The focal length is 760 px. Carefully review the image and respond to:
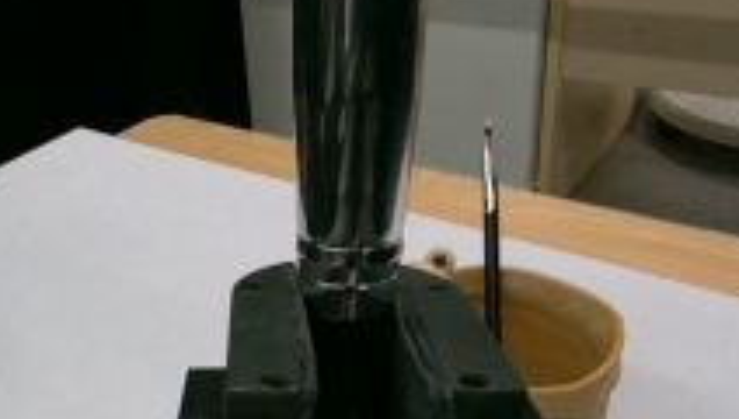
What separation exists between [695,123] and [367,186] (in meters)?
1.966

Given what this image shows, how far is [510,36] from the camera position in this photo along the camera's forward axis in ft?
5.039

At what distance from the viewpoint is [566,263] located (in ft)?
1.447

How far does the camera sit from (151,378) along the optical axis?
0.364 m

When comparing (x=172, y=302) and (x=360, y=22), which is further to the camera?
(x=172, y=302)

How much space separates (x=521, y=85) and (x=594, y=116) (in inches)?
12.86

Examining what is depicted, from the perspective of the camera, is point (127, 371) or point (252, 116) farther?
point (252, 116)

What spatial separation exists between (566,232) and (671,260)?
0.206ft

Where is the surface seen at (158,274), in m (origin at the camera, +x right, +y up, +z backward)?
(-0.129, -0.039, -0.449)

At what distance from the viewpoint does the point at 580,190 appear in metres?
1.814

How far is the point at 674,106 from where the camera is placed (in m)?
1.954

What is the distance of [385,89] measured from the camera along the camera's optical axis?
7.5 centimetres

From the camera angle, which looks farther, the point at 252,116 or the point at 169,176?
the point at 252,116

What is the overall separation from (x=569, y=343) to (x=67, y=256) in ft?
1.066

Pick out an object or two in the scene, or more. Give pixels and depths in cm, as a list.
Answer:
- makeup brush (357, 92): 7.4 cm

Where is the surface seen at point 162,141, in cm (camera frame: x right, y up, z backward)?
(-18.7, 6.1, -67.4)

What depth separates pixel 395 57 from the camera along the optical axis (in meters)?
0.074

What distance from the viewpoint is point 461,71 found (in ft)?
5.298
